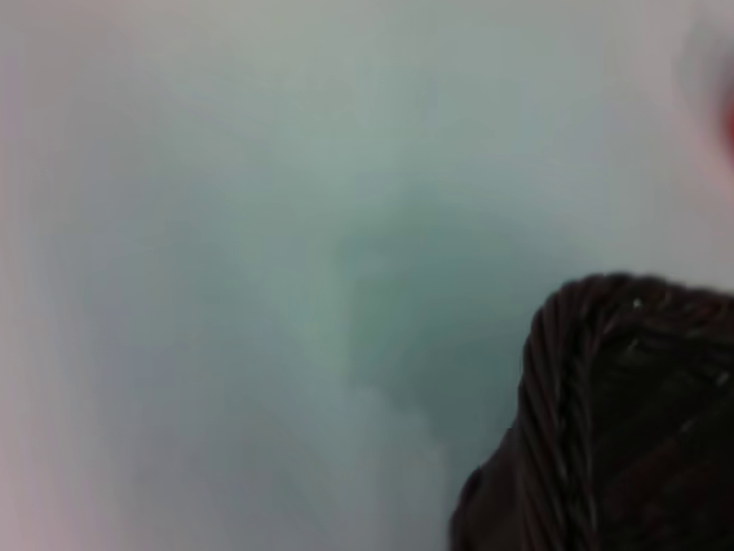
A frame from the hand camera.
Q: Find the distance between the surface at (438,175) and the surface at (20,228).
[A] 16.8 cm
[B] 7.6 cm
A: [A]
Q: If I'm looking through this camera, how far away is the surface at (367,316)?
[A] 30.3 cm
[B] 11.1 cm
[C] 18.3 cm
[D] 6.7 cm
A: [A]
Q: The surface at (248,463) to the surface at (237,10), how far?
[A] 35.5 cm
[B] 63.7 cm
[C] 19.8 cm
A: [C]
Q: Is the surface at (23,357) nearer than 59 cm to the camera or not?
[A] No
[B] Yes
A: [B]
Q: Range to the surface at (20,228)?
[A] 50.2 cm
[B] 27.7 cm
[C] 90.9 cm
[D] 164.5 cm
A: [B]
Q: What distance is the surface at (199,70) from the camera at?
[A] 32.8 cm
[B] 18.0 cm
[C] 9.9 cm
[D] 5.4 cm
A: [A]
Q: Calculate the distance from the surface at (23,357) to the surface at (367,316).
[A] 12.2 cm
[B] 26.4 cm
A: [A]
